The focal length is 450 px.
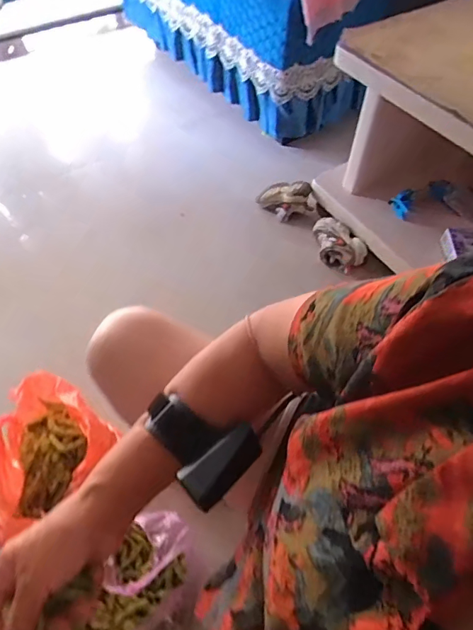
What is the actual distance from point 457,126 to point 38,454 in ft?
2.812

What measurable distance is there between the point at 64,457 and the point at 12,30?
6.891 feet

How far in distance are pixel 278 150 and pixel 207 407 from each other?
1.182 metres

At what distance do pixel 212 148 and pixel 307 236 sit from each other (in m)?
0.508

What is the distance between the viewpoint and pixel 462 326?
203 mm

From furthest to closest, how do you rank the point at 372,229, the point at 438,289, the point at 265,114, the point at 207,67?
the point at 207,67 → the point at 265,114 → the point at 372,229 → the point at 438,289

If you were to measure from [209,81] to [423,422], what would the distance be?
4.807 ft

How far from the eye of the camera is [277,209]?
118.5 cm

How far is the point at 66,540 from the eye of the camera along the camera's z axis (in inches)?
13.28

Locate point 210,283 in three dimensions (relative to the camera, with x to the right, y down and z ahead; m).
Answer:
(-0.073, -0.089, 1.261)

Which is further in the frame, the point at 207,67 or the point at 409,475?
the point at 207,67

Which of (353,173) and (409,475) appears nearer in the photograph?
(409,475)

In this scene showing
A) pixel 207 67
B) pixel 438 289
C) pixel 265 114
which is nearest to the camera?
pixel 438 289

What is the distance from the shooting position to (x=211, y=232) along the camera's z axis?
1.210 meters

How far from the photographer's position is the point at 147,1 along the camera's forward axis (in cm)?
149.2

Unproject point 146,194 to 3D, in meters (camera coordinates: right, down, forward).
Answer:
(-0.319, -0.430, 1.596)

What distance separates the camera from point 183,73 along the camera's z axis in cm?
163.5

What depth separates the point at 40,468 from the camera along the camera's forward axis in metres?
0.745

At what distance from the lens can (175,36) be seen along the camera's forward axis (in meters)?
1.459

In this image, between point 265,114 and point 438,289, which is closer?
point 438,289

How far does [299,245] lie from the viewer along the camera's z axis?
1134mm

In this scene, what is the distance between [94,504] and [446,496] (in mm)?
262

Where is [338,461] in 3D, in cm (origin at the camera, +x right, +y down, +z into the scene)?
(5.9, 8.5, 25.9)
